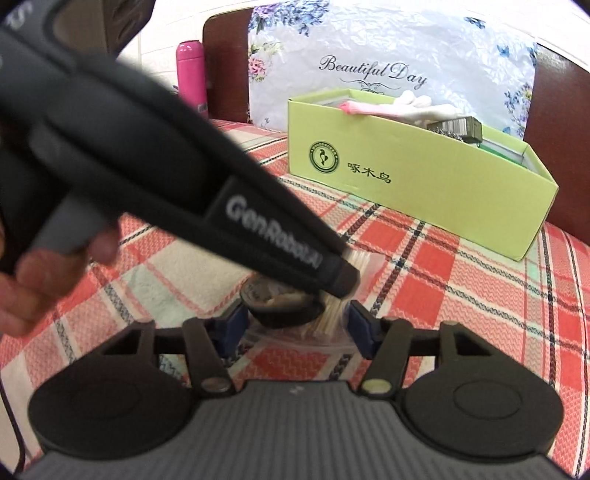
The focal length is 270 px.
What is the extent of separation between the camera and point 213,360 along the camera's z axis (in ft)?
0.219

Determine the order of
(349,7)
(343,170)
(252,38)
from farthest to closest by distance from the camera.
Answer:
1. (252,38)
2. (349,7)
3. (343,170)

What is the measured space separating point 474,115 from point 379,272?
28.1cm

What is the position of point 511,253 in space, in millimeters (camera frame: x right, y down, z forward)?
(207, 14, 203)

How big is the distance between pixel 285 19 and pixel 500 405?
53.0cm

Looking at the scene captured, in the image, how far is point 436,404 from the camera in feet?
0.148

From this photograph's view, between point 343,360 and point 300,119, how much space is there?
23.0 centimetres

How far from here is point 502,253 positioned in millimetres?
209

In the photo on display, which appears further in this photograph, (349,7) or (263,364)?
(349,7)

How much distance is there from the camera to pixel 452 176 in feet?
0.676

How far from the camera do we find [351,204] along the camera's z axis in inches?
10.47

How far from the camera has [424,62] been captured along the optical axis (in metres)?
0.291

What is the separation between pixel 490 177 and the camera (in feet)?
0.604

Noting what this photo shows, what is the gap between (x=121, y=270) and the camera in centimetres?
18.4

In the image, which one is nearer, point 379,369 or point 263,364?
point 379,369

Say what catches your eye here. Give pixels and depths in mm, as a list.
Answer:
- floral bag [387, 55]: 315 mm
- pink bottle [192, 74]: 478 mm

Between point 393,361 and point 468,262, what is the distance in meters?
0.186

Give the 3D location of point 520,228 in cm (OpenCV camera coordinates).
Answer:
(20.3, -0.9, 18.6)
